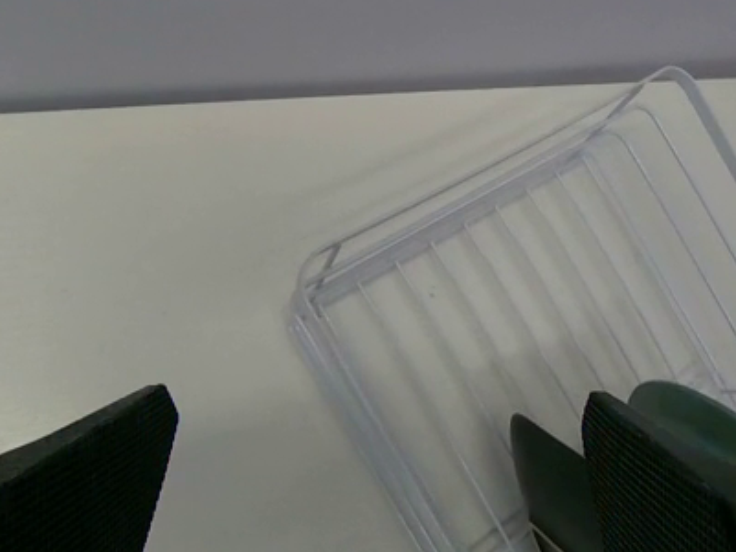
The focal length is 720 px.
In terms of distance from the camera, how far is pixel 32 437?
376mm

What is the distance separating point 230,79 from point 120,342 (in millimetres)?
172

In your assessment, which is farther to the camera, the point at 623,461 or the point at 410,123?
the point at 410,123

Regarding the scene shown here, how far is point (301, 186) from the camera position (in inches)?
18.25

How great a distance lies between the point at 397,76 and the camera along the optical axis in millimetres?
498

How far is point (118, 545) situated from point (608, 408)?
9.1 centimetres

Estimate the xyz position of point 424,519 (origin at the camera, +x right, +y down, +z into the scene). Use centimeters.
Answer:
(3.5, 15.2, 43.8)

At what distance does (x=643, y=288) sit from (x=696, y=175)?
122mm

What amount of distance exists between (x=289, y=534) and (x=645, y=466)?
33.5cm

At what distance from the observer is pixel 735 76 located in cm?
66.5

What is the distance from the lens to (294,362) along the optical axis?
1.425ft

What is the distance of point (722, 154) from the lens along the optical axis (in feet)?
1.985

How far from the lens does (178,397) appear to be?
406 millimetres

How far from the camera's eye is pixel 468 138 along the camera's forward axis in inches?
20.39

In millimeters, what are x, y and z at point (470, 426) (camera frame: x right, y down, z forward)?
(68, 99, 464)

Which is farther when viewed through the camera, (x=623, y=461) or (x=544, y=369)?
(x=544, y=369)

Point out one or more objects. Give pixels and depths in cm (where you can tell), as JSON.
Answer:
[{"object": "dark plate", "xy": [553, 486], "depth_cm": 36.0}, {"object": "grey-blue plate", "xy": [718, 417], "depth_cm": 35.2}, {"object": "wire rack", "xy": [590, 235]}]
